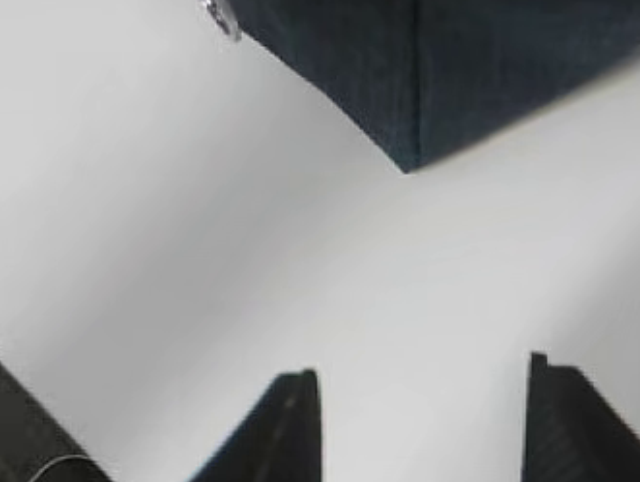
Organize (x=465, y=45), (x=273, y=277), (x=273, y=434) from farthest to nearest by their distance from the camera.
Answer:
(x=273, y=277), (x=465, y=45), (x=273, y=434)

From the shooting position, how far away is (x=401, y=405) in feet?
0.86

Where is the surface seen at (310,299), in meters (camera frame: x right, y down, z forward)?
(-0.003, 0.017, 0.281)

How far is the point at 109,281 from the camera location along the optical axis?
300mm

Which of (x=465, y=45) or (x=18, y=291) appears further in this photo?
(x=18, y=291)

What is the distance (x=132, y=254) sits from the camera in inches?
11.86

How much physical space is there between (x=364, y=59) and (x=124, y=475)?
13.5 centimetres

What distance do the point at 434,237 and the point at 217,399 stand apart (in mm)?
78

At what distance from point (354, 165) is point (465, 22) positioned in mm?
74

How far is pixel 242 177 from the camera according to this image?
0.30 metres

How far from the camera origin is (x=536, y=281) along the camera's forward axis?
0.26 metres

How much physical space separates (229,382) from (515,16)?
13.1 cm

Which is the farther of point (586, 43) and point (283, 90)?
point (283, 90)

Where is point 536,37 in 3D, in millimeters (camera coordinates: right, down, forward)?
(55, -52, 235)

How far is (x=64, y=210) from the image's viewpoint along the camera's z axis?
312 millimetres

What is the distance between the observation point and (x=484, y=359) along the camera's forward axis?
26.2 centimetres

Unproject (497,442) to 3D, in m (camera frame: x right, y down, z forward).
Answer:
(0.048, 0.055, 0.254)

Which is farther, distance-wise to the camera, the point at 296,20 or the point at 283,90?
the point at 283,90

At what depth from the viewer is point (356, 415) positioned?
0.27 metres

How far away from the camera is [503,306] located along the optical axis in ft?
0.87

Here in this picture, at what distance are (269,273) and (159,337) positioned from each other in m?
0.04

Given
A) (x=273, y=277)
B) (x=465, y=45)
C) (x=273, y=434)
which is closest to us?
(x=273, y=434)

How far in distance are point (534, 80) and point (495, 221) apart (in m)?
0.04
